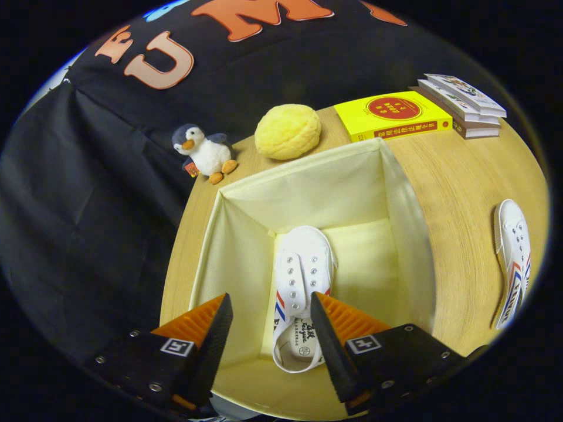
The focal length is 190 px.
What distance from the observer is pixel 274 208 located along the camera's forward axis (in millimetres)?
247

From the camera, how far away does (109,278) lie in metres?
0.516

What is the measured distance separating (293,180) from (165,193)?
0.933 m

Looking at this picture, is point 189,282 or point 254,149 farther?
point 254,149

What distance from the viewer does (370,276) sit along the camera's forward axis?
0.220 m

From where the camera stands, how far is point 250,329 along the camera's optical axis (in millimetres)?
210

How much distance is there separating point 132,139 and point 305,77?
87.3 cm

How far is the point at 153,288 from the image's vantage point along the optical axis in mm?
682

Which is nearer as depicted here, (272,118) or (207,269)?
(207,269)

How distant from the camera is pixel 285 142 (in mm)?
385

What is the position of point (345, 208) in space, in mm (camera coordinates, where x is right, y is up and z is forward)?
(81, 4, 235)

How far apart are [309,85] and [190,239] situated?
2.309 ft

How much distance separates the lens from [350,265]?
0.796 feet

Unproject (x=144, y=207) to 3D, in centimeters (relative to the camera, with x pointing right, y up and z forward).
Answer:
(-68.2, 3.0, 79.0)

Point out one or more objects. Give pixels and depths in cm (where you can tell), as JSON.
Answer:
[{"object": "yellow book", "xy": [393, 117], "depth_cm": 32.1}, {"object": "yellow round plush", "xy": [287, 130], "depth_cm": 36.9}, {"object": "toy penguin", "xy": [203, 152], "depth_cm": 50.9}, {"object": "tabletop", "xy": [451, 199]}, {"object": "open storage box", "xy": [240, 245], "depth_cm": 23.4}]

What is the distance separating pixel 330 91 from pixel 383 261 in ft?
2.153

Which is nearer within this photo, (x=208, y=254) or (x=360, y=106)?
(x=208, y=254)

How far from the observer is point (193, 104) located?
639mm
